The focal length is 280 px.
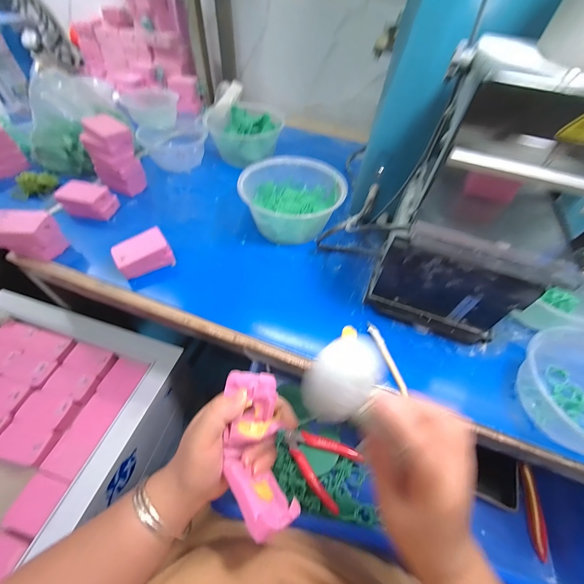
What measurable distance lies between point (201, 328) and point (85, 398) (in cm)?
27.9

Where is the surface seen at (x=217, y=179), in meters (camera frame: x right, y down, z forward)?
(-0.152, -0.229, 0.559)

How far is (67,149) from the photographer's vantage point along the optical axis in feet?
1.69

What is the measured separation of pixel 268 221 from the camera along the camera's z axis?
0.43 m

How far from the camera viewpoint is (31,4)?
2.694 ft

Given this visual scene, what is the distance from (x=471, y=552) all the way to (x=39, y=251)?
57.5cm

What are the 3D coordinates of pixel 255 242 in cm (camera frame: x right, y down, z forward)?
(-6.1, -8.2, 45.6)

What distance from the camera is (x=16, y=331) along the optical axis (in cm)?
51.2

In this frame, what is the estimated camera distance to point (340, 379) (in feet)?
0.69

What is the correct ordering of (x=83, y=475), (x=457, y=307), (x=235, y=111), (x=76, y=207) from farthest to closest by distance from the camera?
(x=235, y=111) > (x=76, y=207) > (x=83, y=475) > (x=457, y=307)

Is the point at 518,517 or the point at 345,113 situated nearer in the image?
the point at 518,517

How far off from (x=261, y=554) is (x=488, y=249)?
1.152 ft

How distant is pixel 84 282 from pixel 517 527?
662 mm

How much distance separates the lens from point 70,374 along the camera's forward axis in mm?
470

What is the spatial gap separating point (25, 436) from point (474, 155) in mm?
656

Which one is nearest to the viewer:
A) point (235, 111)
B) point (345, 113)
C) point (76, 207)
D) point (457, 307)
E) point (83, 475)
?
point (457, 307)

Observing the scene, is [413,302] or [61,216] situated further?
[61,216]

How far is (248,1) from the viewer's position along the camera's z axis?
65.1 centimetres

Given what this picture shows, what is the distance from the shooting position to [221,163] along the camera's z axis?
58.6 cm

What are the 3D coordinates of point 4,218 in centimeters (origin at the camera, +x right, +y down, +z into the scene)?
(-39.7, -10.2, 37.9)

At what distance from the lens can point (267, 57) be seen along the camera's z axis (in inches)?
28.76

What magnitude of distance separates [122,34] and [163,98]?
236mm

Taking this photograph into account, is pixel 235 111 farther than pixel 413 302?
Yes
